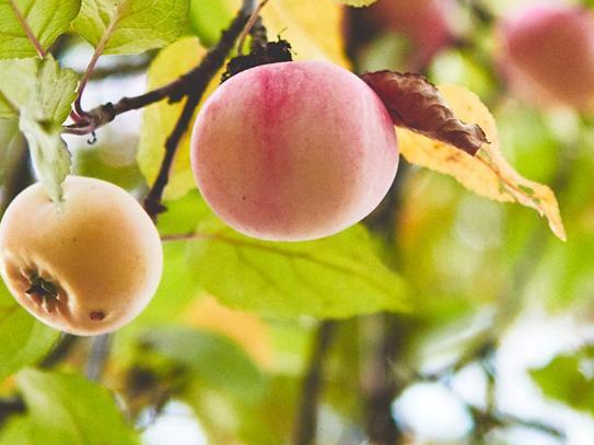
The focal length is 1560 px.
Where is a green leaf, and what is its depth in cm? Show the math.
Pixel: (297, 276)
Edges: (189, 265), (404, 284)
Size in pixels = sqrt((404 - 189)^2 + (284 - 265)^2) = 216 px
True size ≈ 7.7 cm
Depth = focal length * true size / size in pixels = 1560 * 7.7 / 216 = 55.6 cm
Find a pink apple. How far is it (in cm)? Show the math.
Pixel: (293, 150)
Edges: (190, 159), (396, 143)
Size in pixels = sqrt((396 - 190)^2 + (159 - 143)^2) = 207 px
True size ≈ 6.1 cm
Depth = focal length * true size / size in pixels = 1560 * 6.1 / 207 = 46.0 cm
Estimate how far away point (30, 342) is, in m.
0.537
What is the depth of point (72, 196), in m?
0.464
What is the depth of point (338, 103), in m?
0.461
